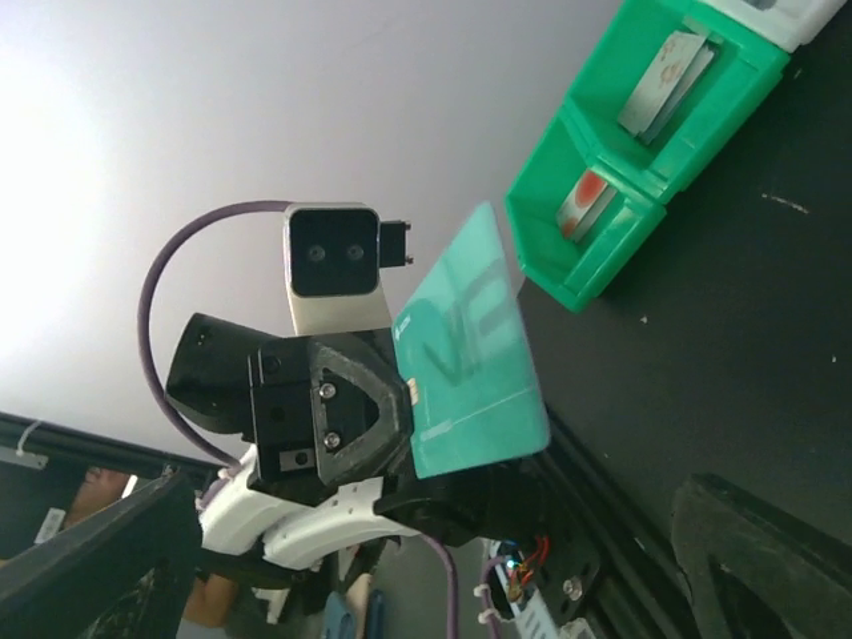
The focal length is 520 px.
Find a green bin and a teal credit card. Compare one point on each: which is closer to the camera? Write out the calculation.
Green bin: pixel (743, 72), depth ~ 35.1 cm
Teal credit card: pixel (459, 336), depth ~ 13.2 cm
Comparison: 13.2 < 35.1
Closer to the camera: teal credit card
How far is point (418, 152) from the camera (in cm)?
65.2
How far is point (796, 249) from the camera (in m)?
0.32
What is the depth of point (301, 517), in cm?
48.9
